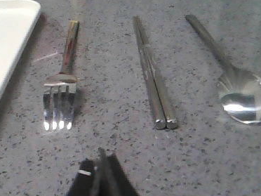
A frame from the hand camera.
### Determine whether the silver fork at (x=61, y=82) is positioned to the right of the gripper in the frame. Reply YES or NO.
NO.

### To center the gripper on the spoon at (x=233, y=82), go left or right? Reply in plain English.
To bring the tool in line with the spoon at (x=233, y=82), nudge it right.

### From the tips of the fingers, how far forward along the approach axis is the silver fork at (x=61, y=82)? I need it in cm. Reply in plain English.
Depth-wise, along the approach, the silver fork at (x=61, y=82) lies in front of the fingers by 11.9 cm.

